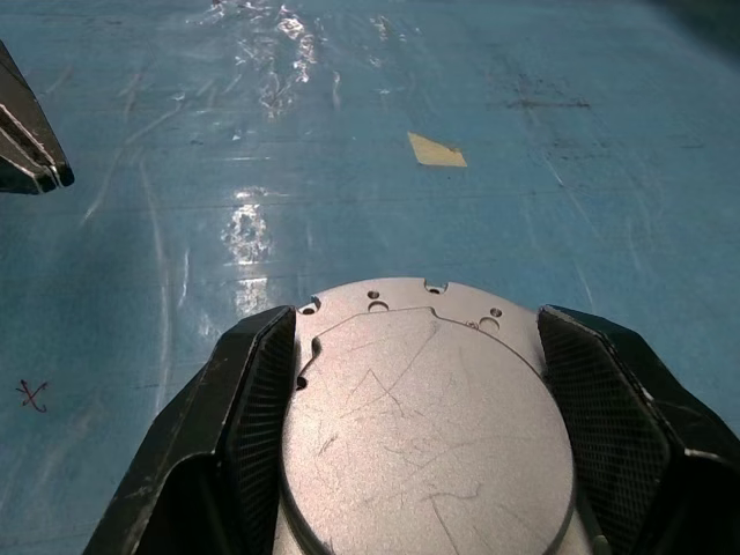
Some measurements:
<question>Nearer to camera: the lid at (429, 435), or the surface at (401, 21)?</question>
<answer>lid at (429, 435)</answer>
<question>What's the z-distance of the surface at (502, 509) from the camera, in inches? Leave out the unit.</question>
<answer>2.8</answer>
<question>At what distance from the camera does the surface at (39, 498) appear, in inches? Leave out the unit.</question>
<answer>4.5</answer>
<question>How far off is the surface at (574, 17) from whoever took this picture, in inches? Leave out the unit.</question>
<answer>15.1</answer>
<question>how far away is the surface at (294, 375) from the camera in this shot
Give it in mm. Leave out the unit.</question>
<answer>94</answer>
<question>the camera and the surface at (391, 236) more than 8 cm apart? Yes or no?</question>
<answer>Yes</answer>
